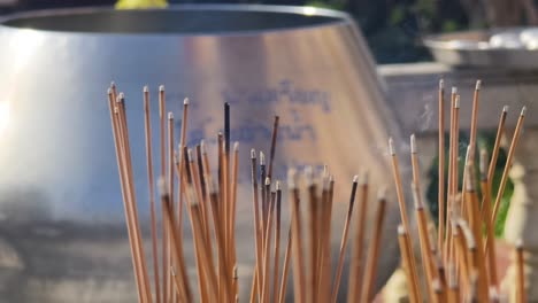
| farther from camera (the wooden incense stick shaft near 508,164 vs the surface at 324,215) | wooden incense stick shaft near 508,164 |
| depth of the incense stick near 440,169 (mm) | 906 |
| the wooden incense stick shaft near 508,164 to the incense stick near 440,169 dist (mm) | 40 |
